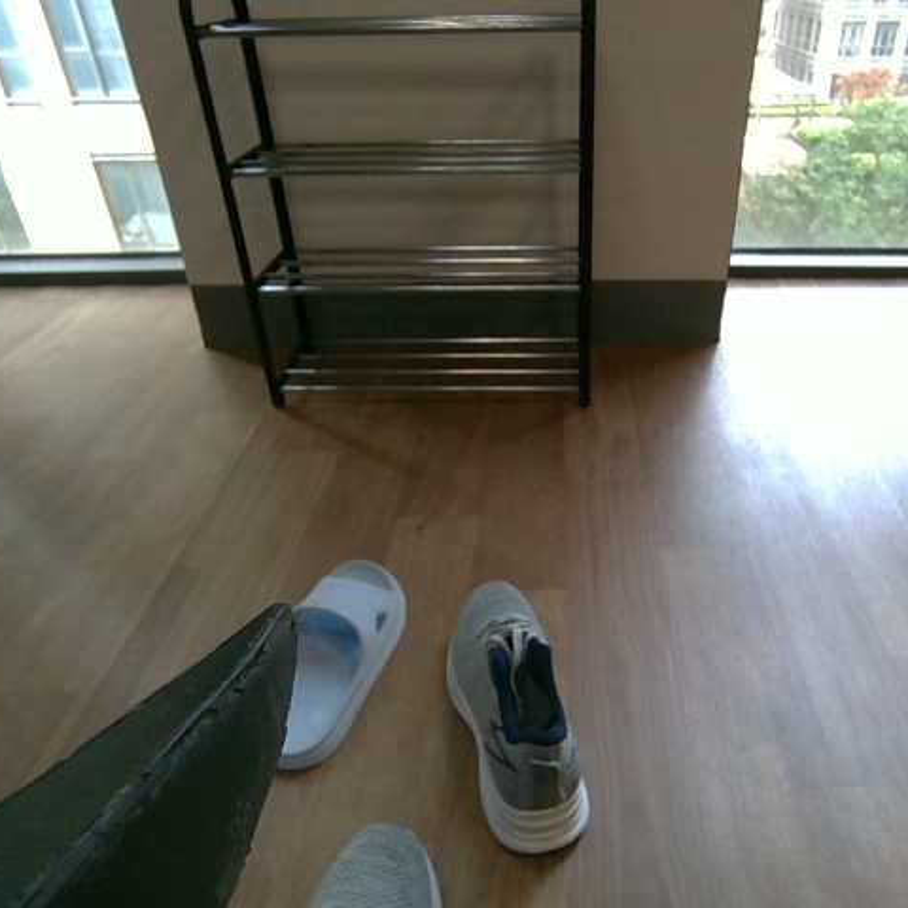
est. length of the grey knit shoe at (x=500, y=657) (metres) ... 0.245
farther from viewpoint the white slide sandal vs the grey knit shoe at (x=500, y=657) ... white slide sandal
